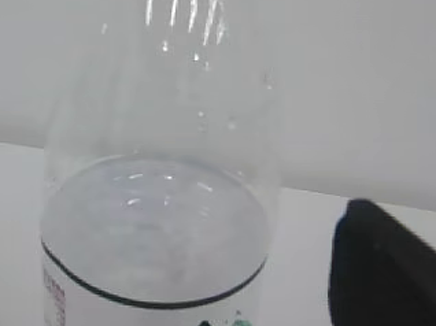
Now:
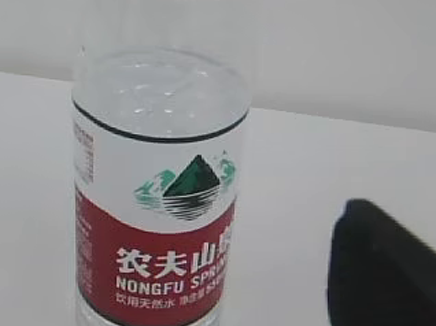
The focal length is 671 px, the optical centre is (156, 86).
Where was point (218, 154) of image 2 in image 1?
[230, 316]
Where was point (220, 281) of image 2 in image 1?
out of view
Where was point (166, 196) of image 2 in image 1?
out of view
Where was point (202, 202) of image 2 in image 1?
out of view
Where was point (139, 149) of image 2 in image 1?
[125, 315]
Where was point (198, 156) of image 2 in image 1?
[203, 323]
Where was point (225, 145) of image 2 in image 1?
[238, 303]
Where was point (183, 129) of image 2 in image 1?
[184, 290]
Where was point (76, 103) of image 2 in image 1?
[44, 244]
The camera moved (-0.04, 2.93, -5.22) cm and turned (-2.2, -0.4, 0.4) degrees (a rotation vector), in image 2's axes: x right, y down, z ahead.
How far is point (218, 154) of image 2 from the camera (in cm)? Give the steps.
In image 1: (230, 316)
Lens distortion: small
Without the rotation = (230, 316) rotated by (2.2, 0.4, -0.4) degrees = (235, 287)
Disparity in y = 287 − 154 = 133 px
Pixels from centre = 287 − 86 = 201 px
Depth = (focal length × move down − pixels from centre × move ahead) / disparity = (671 × 2.93 − 201 × (-5.22)) / 133 = (1966.03 − (-1049.22)) / 133 = 3015.25 / 133 = 22.7 cm
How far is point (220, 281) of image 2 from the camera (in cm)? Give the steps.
In image 1: out of view, so can't triangulate
Depth by eye ≈ 27.1 cm
